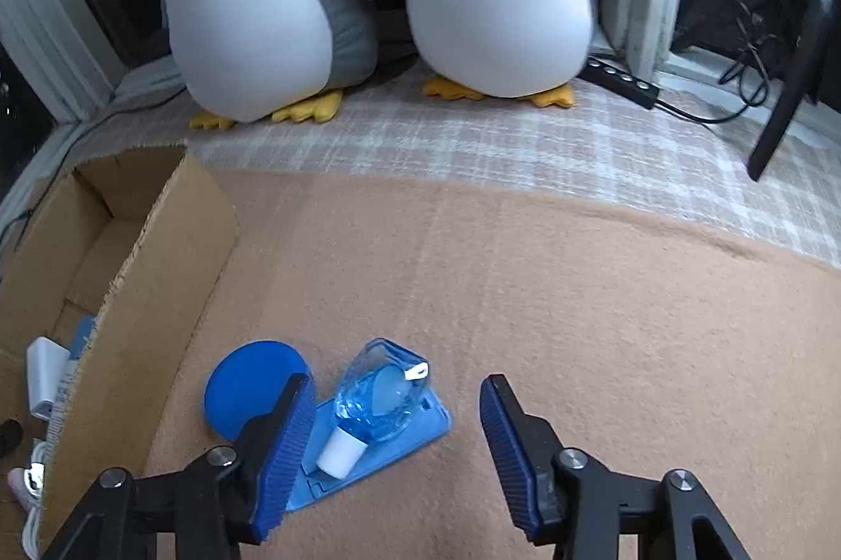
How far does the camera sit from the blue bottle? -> Around 0.139 m
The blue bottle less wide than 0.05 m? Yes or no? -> Yes
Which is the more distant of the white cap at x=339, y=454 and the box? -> The box
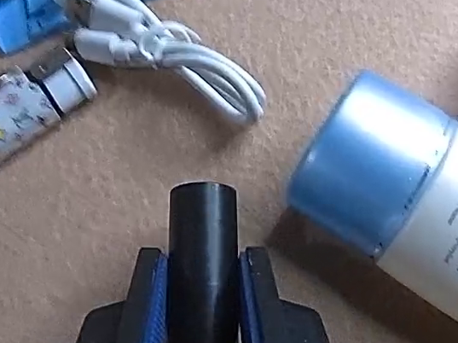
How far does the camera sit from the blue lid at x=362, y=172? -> Around 0.116 m
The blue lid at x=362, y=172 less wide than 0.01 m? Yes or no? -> No
